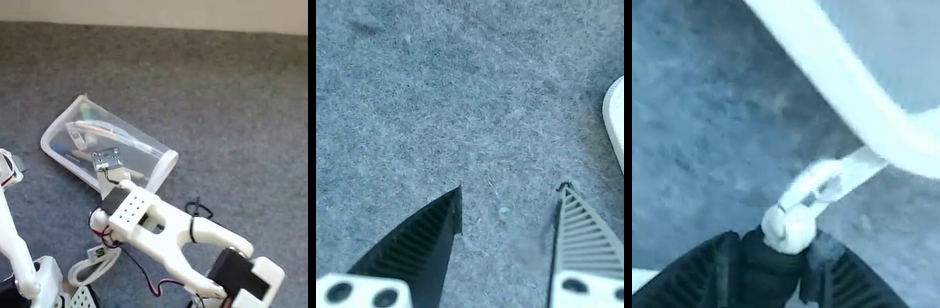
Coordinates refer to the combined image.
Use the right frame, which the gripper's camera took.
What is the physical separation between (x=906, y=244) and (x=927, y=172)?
3.8cm

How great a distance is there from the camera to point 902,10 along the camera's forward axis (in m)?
0.11

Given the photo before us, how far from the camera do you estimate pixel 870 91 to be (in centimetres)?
10.3

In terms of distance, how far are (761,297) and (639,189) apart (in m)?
0.05

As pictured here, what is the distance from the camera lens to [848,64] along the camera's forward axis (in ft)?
0.33

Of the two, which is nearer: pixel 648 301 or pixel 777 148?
pixel 648 301

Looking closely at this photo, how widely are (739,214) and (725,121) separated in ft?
0.09

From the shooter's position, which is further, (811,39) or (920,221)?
(920,221)

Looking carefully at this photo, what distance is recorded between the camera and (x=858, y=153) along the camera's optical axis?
0.386ft

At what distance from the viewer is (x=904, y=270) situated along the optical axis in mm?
140

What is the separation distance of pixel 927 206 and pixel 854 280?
39 millimetres

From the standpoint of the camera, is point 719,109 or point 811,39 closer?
point 811,39

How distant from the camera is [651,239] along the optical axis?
0.14m

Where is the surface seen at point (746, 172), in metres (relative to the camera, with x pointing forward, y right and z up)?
(0.133, -0.011, -0.005)

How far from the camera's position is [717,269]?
11.3 centimetres

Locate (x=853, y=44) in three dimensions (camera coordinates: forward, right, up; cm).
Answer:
(11.5, 1.7, 2.7)

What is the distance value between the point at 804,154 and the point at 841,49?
3.7cm

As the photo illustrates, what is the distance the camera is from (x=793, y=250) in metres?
0.11

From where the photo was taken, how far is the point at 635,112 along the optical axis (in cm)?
12.9

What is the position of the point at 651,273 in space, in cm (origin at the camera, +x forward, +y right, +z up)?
(14.0, -4.1, -3.6)

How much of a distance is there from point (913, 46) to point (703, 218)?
7.6 cm
